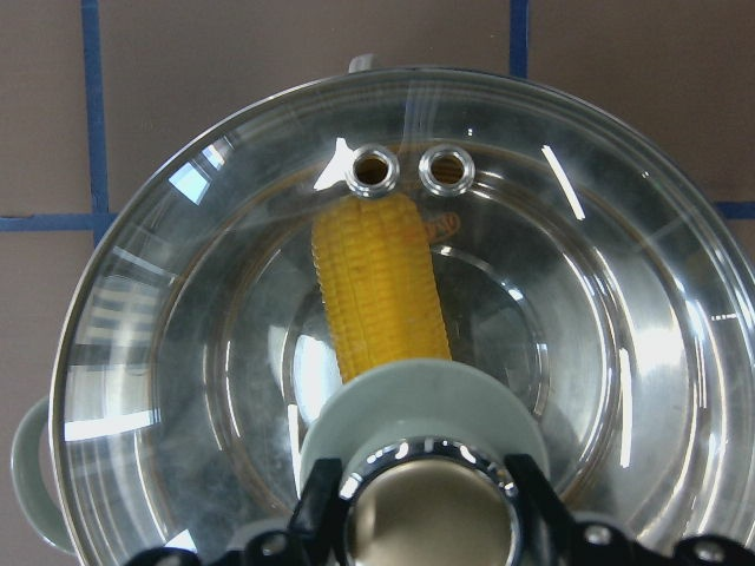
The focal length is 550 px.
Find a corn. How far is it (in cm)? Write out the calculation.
Location: (371, 252)
Edge pixels: (322, 294), (432, 270)
Size in the image = √((432 - 322)² + (294 - 270)²) = 113 px
Real size ≈ 4.7 cm
Distance from the camera = focal length · real size / size in the image = 550 · 4.7 / 113 = 22.9 cm
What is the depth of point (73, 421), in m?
0.188
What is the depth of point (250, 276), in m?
0.235
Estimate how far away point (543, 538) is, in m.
0.114
